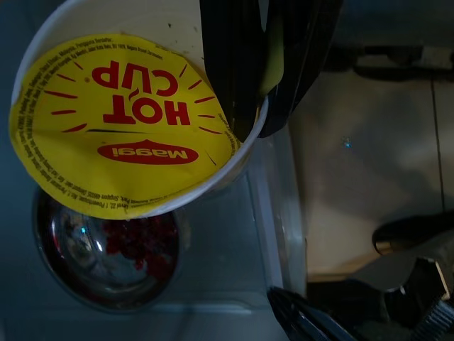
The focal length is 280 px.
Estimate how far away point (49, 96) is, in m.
0.105
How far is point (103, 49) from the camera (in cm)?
12.0
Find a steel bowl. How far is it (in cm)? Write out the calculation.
Position in the image: (117, 264)
Opposite edges: (37, 244), (176, 268)
Apparent span = √((176 − 37)² + (268 − 244)²) = 141 px
Actual span ≈ 16.1 cm
Distance = focal length × actual span ÷ apparent span = 280 × 16.1 ÷ 141 = 32.0 cm
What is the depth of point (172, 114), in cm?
13.0
